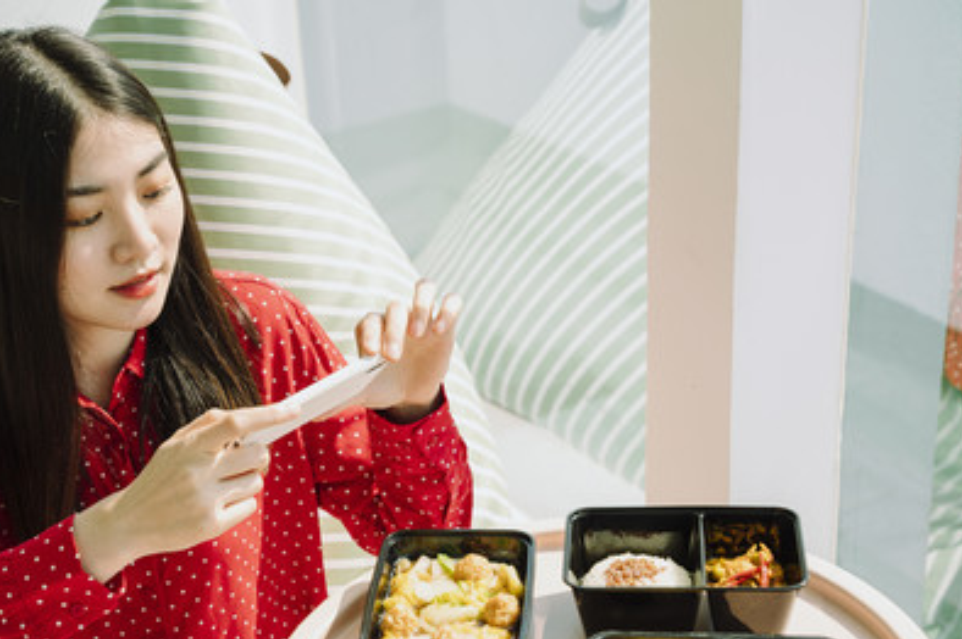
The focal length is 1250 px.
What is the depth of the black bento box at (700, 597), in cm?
117.6
